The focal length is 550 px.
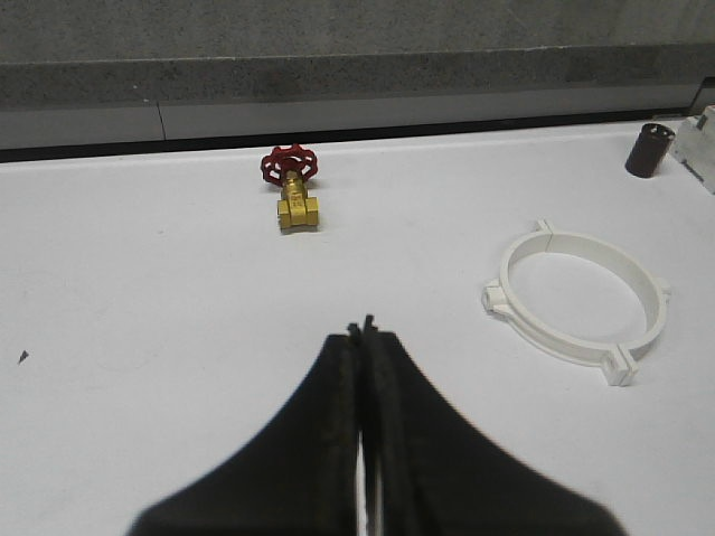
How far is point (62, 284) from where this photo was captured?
16.52 inches

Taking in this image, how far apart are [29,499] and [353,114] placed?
416 mm

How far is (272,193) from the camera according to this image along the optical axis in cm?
50.7

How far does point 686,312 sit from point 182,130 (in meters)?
0.471

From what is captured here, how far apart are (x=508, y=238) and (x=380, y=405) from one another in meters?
0.412

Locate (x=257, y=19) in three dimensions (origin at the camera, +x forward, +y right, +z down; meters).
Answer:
(0.538, -0.099, -0.247)

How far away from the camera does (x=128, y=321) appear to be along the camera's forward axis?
39.9 cm

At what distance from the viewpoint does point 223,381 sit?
370 millimetres

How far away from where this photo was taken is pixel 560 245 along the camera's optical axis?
47.0cm

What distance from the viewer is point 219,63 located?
18.97 inches

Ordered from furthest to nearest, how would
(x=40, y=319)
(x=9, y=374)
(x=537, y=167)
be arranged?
(x=537, y=167)
(x=40, y=319)
(x=9, y=374)

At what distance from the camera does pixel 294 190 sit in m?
0.473

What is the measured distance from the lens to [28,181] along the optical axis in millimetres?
500

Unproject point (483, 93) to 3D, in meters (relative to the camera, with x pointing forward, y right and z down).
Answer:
(0.565, 0.132, -0.182)

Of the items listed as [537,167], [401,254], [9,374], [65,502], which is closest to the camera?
[65,502]

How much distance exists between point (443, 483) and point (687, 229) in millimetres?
521

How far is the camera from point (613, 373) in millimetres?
378

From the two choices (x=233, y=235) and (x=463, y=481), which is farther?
(x=233, y=235)

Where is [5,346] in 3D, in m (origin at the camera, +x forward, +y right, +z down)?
(0.380, -0.240, 0.053)

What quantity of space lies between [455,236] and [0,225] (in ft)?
1.259

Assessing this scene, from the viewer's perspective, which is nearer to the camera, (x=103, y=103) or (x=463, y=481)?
(x=463, y=481)

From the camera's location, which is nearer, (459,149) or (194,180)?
(194,180)

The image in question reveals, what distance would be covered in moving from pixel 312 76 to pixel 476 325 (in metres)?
0.274
